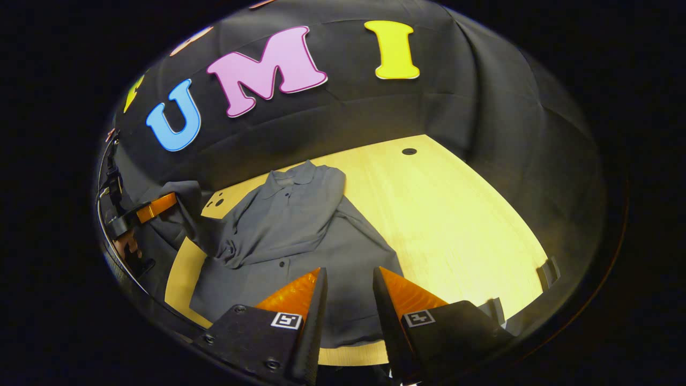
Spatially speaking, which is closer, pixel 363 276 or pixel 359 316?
pixel 359 316

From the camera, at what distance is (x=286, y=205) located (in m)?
0.49

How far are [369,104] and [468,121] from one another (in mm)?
412

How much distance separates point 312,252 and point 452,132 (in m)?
0.72

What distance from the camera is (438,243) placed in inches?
10.81

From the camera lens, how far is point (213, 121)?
0.42 meters

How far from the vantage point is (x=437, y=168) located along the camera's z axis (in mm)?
446

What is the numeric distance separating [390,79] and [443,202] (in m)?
0.46

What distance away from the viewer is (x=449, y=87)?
43.0 centimetres

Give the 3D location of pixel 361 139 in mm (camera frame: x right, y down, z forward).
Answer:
(68, -257, 636)

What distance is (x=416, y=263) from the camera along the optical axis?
0.26m

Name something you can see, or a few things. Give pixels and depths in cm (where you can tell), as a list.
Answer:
- yellow wooden table (455,214): 30.9 cm
- grey button-up shirt (300,225): 36.6 cm
- dark clip (546,266)
- cuff bunched (230,249): 36.2 cm

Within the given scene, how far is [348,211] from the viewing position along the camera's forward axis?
0.38 m

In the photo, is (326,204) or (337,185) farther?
(337,185)

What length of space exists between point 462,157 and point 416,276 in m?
0.66

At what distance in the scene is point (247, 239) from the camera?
39.1 centimetres

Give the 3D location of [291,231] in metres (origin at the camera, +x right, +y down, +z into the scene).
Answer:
(-0.118, 0.085, 0.364)

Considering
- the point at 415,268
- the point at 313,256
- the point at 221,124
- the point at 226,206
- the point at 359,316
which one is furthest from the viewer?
the point at 226,206
